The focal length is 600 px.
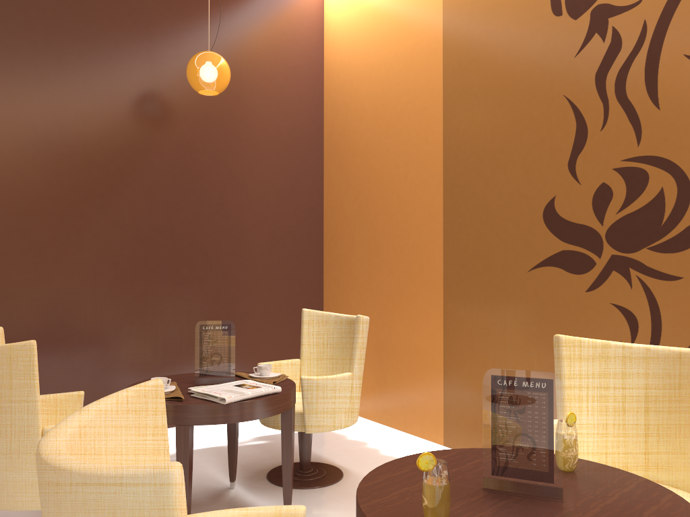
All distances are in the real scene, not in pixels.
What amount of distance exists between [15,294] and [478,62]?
10.8ft

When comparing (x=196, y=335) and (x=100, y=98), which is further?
(x=100, y=98)

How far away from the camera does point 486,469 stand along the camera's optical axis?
166 cm

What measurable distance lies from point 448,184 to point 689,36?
5.38 ft

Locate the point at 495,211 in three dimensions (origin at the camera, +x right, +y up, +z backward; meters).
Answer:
(0.92, 0.29, -3.66)

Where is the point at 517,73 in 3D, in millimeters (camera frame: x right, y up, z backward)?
(1020, 1100, -3539)

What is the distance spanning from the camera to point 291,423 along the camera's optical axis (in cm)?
304

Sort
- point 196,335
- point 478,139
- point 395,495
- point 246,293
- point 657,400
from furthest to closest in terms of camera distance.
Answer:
point 246,293 > point 478,139 > point 196,335 > point 657,400 > point 395,495

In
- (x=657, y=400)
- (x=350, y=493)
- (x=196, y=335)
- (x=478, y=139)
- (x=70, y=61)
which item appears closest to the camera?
(x=657, y=400)

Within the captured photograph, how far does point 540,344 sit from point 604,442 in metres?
1.00

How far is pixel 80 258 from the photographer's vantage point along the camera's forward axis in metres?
4.09

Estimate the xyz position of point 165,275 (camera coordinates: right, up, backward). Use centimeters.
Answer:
(-134, -13, -446)

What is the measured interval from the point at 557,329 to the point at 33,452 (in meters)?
2.59

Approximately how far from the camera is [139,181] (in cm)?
435

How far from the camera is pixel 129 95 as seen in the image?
170 inches

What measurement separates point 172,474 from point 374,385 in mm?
3935

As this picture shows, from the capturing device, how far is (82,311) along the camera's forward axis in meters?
4.09

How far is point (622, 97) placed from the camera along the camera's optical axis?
9.81 ft

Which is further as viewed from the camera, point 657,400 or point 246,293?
point 246,293

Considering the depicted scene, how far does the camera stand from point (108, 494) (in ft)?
2.73

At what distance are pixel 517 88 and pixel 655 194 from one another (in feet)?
3.54

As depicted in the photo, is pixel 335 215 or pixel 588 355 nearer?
pixel 588 355

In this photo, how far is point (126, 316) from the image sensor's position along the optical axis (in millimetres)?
4281
